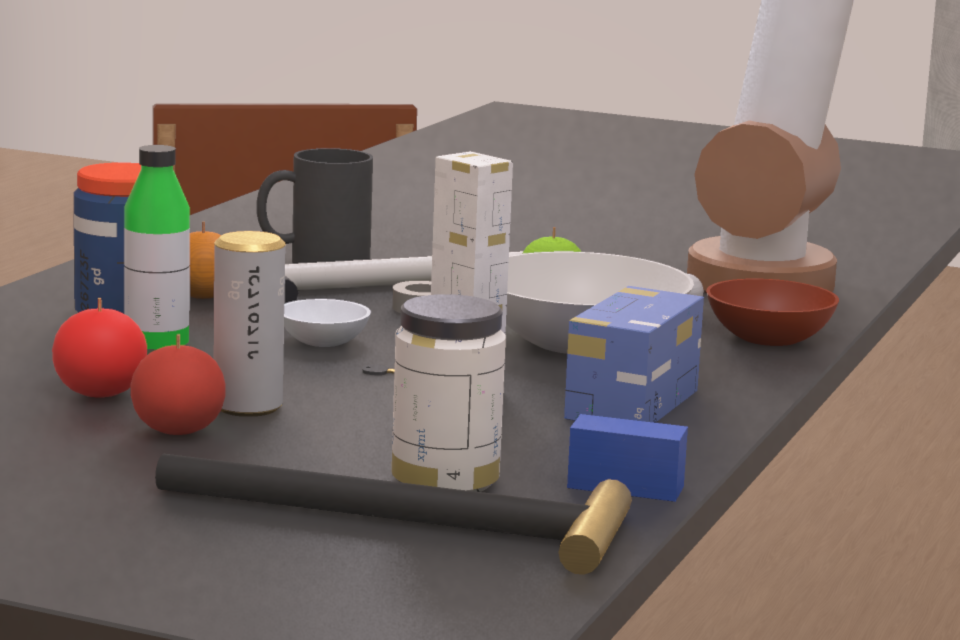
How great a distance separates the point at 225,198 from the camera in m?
3.496

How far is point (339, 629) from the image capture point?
50.62 inches

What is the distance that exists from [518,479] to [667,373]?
0.202 meters

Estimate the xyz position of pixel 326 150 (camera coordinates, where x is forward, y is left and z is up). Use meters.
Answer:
(2.156, 0.151, 0.166)

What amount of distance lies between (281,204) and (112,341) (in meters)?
0.744

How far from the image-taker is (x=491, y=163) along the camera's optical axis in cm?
169.4

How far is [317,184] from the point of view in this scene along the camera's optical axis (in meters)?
2.094

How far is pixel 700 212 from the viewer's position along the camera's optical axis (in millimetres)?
2441

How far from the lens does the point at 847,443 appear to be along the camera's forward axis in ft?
15.323

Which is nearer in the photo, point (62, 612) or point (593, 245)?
point (62, 612)

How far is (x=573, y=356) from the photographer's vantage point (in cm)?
167.8

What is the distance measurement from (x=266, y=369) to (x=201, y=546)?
0.276 m

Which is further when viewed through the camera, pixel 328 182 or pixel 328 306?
pixel 328 182

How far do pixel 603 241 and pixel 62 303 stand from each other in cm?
59.9

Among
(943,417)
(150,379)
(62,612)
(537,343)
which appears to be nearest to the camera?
(62,612)

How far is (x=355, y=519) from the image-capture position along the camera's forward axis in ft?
4.800

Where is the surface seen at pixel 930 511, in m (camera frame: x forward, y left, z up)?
(4.279, -0.877, -0.373)
